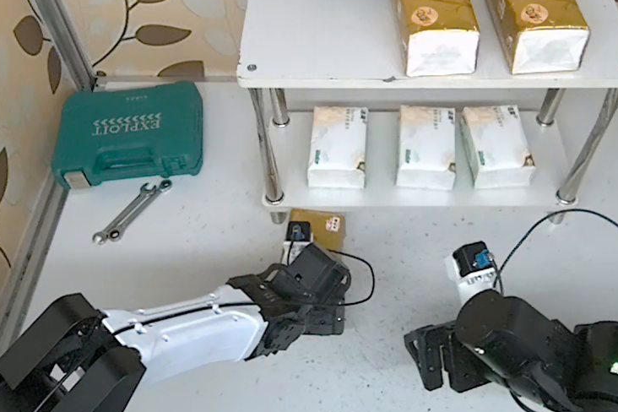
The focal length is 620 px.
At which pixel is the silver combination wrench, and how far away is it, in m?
(111, 233), 1.011 m
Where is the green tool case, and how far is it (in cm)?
(153, 131), 108.8 cm
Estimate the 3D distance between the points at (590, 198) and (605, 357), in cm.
57.6
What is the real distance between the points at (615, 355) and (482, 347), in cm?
10.8
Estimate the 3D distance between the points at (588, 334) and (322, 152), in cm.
50.7
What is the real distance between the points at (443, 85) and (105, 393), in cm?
49.4
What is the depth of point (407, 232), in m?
1.01
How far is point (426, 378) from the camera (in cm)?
66.1
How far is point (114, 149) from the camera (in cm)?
106.0
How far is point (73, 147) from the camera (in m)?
1.07
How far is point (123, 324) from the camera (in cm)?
49.8
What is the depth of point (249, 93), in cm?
78.6
